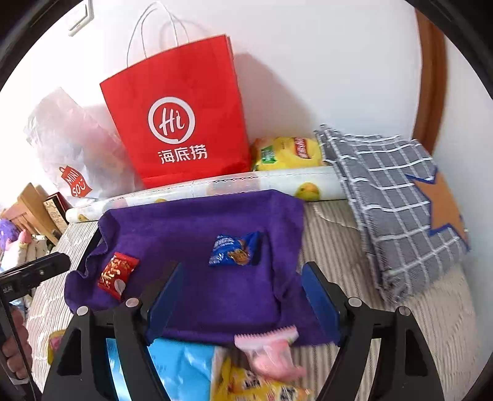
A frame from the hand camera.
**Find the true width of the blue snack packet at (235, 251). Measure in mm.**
Approximately 38 mm

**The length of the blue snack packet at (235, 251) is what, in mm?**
Approximately 57 mm

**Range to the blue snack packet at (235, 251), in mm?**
Approximately 237 mm

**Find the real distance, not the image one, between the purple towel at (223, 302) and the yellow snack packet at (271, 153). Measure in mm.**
Approximately 268 mm

